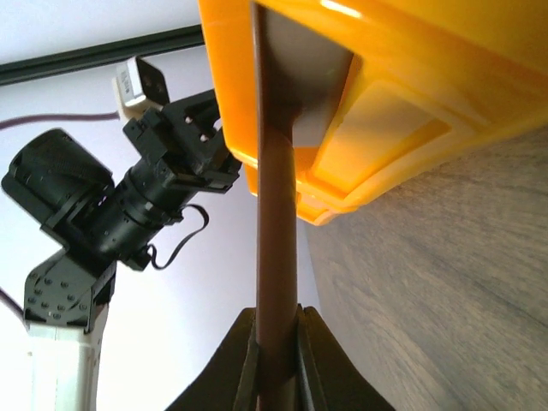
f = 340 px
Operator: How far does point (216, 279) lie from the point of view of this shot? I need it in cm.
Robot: The depth is 71.3 centimeters.
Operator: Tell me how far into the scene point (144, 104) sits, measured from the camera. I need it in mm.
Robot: Point (144, 104) sits about 297 millimeters away.
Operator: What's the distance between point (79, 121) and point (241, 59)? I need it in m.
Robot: My estimate is 0.622 meters.
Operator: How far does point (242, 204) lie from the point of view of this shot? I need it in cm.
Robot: 69.4 centimeters, roughly.
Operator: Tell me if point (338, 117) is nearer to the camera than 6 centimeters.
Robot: no
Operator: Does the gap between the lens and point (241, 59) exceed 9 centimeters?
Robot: yes
